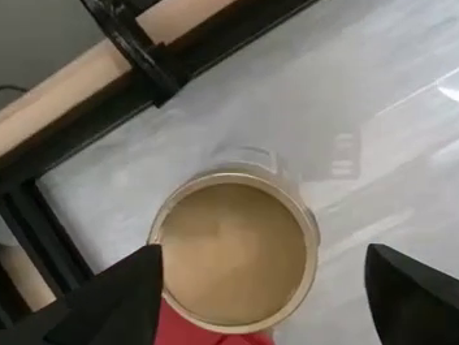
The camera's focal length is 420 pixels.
Query: If you walked around to the far side and faced the camera, would the round tan-topped spice jar located at (234, 257) be on your left or right relative to the black frame rail located at (87, 119)?
Result: Left.
Query: Measuring the black frame rail located at (87, 119)'s sideways offset from the gripper along the camera's left-to-right axis, is it positive or negative?
Result: Negative.
Query: Starting at the camera, which would the arm touch after the longer straight move, the round tan-topped spice jar located at (234, 257) or the black frame rail located at (87, 119)?
Result: The black frame rail.
